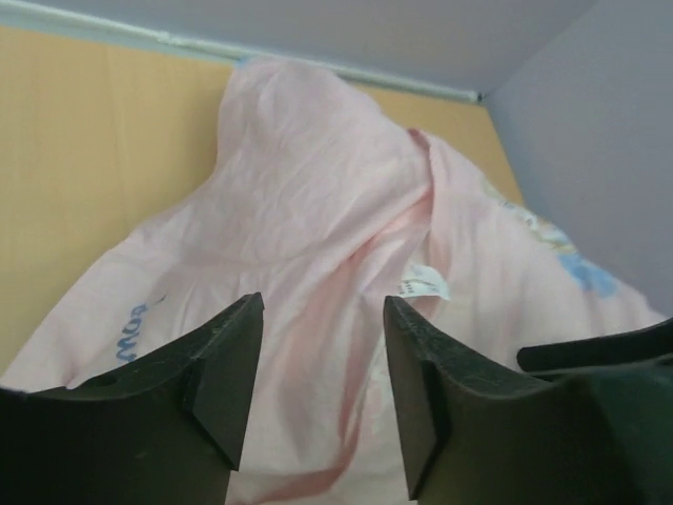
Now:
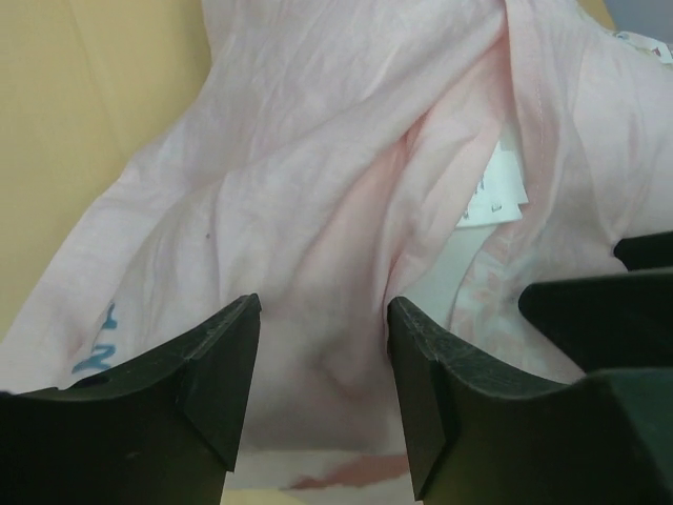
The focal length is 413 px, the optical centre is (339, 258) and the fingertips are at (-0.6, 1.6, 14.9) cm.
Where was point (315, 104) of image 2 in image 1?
[299, 222]
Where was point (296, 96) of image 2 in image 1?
[285, 212]
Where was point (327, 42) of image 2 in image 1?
[314, 180]
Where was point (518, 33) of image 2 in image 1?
[439, 199]
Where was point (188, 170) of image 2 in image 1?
[187, 244]
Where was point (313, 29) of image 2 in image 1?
[305, 168]
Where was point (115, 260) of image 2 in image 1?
[114, 306]
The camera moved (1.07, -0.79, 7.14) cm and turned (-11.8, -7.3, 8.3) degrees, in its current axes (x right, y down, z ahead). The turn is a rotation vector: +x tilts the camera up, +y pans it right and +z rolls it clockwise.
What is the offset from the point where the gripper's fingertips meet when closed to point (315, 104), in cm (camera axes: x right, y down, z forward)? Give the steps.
Same point in image 1: (299, 222)
Lens distortion: small
With the camera's turn undone = (299, 222) rotated by (11.8, 7.3, -8.3) degrees = (340, 137)
Disparity in y = 137 - 104 = 33 px
Pixels from centre = 137 - 258 = -121 px
Depth = (focal length * move down - pixels from centre * move ahead) / disparity = (413 * (-0.79) - (-121) * 7.14) / 33 = (-326.27 - (-863.94)) / 33 = 537.67 / 33 = 16.3 cm
Right of the camera = (x - centre x) * depth / focal length = (315 - 339) * 16.3 / 413 = -0.9 cm
Down from the camera = (y - centre y) * depth / focal length = (104 - 258) * 16.3 / 413 = -6.1 cm
From the fingertips = (right, down, depth) - fingertips = (-0.9, -6.1, 16.3) - (-0.6, 1.6, 14.9) = (-0.3, -7.7, 1.4) cm
Is that point where the fingertips would close? no
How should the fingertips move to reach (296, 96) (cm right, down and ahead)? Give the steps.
Same point in image 1: (285, 212)
Lens distortion: small
With the camera's turn undone = (285, 212) rotated by (11.8, 7.3, -8.3) degrees = (324, 129)
Disparity in y = 129 - 96 = 33 px
Pixels from centre = 129 - 258 = -129 px
Depth = (focal length * move down - pixels from centre * move ahead) / disparity = (413 * (-0.79) - (-129) * 7.14) / 33 = (-326.27 - (-921.06)) / 33 = 594.79 / 33 = 18.0 cm
Right of the camera = (x - centre x) * depth / focal length = (296 - 339) * 18.0 / 413 = -1.9 cm
Down from the camera = (y - centre y) * depth / focal length = (96 - 258) * 18.0 / 413 = -7.1 cm
From the fingertips = (right, down, depth) - fingertips = (-1.9, -7.1, 18.0) - (-0.6, 1.6, 14.9) = (-1.3, -8.7, 3.1) cm
Is that point where the fingertips would close? no
